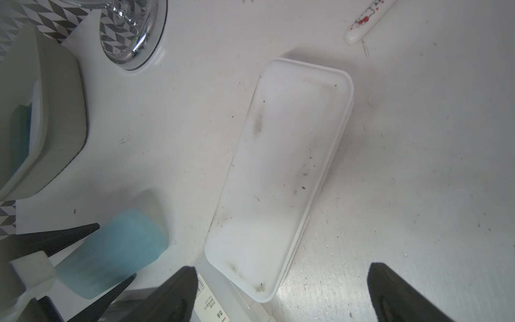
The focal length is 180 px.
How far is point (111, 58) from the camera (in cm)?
29.9
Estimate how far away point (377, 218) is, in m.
0.155
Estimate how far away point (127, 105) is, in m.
0.306
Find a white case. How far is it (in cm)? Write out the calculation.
Pixel: (284, 167)
Endpoints: (237, 286), (315, 65)
Size in pixels = √((315 - 237)² + (286 - 65)²) = 234 px
True size ≈ 20.2 cm
Depth = focal length · true size / size in pixels = 180 · 20.2 / 234 = 15.5 cm
